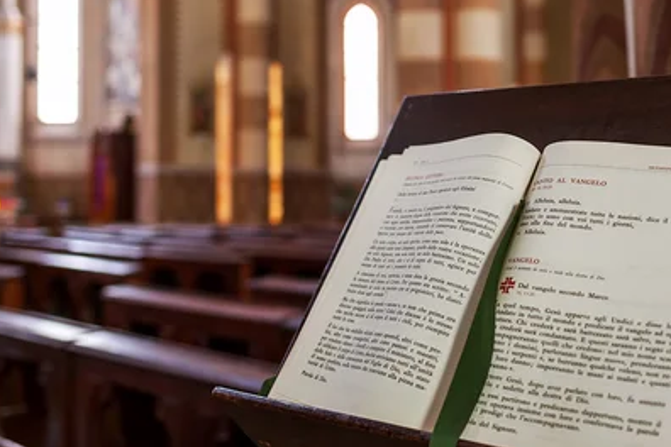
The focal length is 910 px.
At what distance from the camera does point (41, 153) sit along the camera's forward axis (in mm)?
17986

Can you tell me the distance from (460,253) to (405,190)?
161 millimetres

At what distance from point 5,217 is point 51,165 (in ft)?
16.6

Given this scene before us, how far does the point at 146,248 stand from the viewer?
17.9ft

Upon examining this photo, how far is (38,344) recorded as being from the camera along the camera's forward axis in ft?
7.95

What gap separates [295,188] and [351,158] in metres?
3.52

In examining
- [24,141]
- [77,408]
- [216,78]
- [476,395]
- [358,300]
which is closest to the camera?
[476,395]

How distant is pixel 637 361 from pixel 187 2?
12.8 metres

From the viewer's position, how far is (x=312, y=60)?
44.6 ft

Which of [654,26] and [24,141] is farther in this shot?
[24,141]

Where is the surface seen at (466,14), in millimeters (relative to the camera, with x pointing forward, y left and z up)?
(9694, -1392, 2214)

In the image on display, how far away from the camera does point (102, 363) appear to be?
86.4 inches

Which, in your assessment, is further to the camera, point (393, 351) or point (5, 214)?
point (5, 214)

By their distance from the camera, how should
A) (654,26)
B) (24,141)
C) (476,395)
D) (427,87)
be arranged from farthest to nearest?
(24,141) > (427,87) > (654,26) > (476,395)

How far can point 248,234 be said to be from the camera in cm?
759

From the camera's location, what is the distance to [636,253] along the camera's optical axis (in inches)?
33.1

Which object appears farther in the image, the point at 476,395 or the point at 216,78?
the point at 216,78

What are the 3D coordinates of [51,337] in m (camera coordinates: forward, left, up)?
(2.40, 0.74, -0.30)

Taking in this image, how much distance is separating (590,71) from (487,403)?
5.41ft

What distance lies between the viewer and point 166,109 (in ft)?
42.5

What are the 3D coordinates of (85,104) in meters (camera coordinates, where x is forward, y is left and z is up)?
(18.06, 4.89, 2.33)

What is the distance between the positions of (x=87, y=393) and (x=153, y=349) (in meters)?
0.31

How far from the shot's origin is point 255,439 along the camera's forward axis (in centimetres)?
103
